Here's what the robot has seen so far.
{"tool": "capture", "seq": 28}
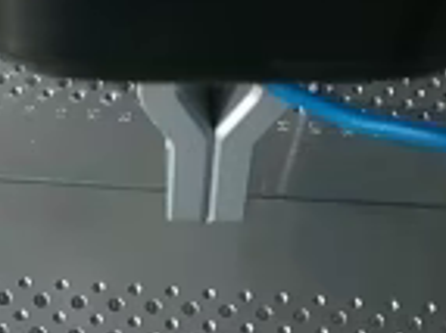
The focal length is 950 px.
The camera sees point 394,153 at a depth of 59.5 cm.
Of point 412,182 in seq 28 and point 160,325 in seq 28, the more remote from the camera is point 412,182 in seq 28.
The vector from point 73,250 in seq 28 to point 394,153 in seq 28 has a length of 20.9 cm.
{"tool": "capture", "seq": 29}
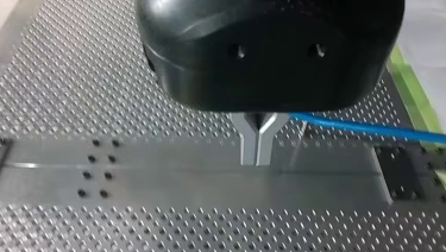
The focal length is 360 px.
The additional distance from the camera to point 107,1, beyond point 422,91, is 15.3 cm.
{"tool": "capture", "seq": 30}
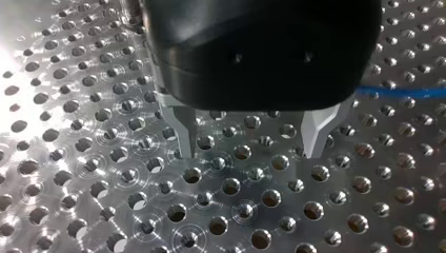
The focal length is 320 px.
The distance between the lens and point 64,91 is 18.9 cm.
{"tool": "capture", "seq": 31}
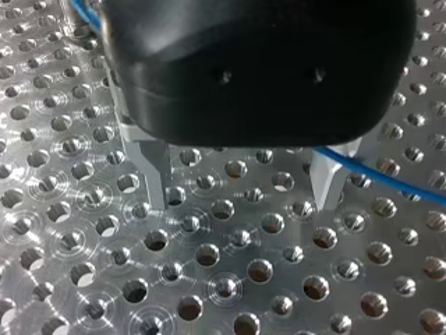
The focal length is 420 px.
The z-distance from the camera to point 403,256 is 15.8 cm.
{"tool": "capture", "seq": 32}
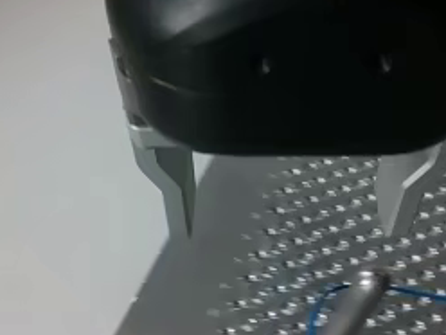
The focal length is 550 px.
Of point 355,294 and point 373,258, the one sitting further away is point 373,258.
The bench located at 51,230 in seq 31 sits 15.9 cm from the camera.
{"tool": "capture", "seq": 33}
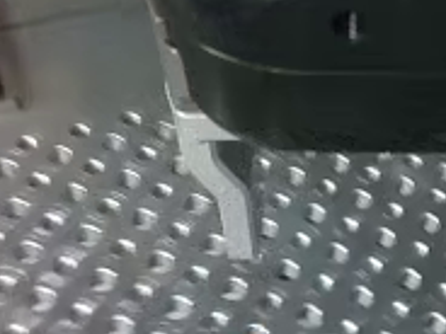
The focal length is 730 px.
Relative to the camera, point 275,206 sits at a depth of 28.3 cm.
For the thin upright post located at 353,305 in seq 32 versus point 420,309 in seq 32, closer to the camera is the thin upright post located at 353,305 in seq 32.
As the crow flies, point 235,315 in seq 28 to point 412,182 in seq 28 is 14.8 cm.
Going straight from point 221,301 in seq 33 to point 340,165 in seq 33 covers 7.9 cm.
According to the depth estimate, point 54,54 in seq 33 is 33.3 cm from the camera.
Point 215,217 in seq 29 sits 49.7 cm from the camera.
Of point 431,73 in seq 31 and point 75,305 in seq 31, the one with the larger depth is point 431,73 in seq 31.
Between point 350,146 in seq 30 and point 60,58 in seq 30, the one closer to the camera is point 350,146 in seq 30.
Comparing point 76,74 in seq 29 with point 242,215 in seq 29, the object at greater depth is point 76,74 in seq 29.
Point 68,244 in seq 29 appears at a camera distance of 46.9 cm.
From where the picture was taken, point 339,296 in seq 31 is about 14.9 cm away.
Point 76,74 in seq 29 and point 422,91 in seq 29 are 64.8 cm apart.
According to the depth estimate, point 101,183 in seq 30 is 15.8 cm from the camera.
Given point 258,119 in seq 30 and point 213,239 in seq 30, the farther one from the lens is point 258,119 in seq 30.
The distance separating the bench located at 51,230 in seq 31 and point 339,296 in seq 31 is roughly 10.9 cm.
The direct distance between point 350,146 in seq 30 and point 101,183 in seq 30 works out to 12.8 cm.
